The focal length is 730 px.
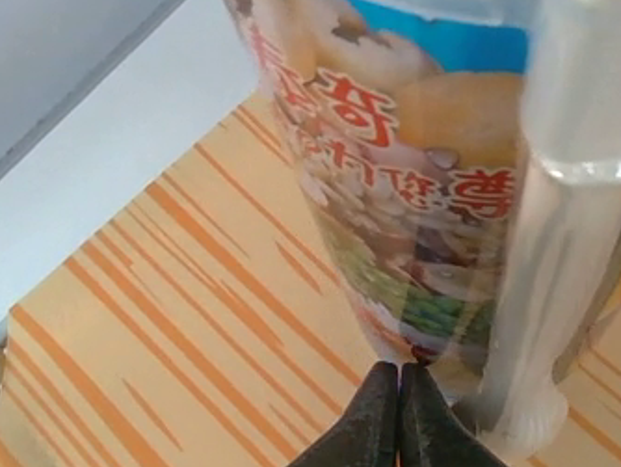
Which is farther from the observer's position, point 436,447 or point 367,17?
point 436,447

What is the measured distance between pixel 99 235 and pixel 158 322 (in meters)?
0.03

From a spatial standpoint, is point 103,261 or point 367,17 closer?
point 367,17

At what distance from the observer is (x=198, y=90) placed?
2.124ft

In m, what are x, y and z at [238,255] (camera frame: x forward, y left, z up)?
(0.189, 0.018, -0.006)

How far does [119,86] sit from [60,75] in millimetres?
93

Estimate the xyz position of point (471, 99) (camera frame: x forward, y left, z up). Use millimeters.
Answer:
(71, -16, 13)

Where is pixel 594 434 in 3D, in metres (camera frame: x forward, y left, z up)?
(0.157, -0.065, -0.046)

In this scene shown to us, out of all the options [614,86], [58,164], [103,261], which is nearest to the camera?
[614,86]

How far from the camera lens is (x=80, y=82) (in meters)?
0.74

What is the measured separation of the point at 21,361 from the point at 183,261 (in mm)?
46

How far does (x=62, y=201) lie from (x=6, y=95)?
0.463ft

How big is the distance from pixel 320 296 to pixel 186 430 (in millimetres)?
45

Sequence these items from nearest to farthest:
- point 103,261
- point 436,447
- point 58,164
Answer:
1. point 436,447
2. point 103,261
3. point 58,164

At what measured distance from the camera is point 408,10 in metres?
0.06

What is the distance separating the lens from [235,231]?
192mm

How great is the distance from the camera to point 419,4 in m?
0.06

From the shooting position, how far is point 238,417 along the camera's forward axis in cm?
17.2

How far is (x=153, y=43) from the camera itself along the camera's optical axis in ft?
2.25

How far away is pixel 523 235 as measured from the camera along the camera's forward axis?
0.271 ft

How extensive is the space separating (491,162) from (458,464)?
0.126ft

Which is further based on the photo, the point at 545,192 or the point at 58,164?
the point at 58,164

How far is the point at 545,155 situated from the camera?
6.8cm
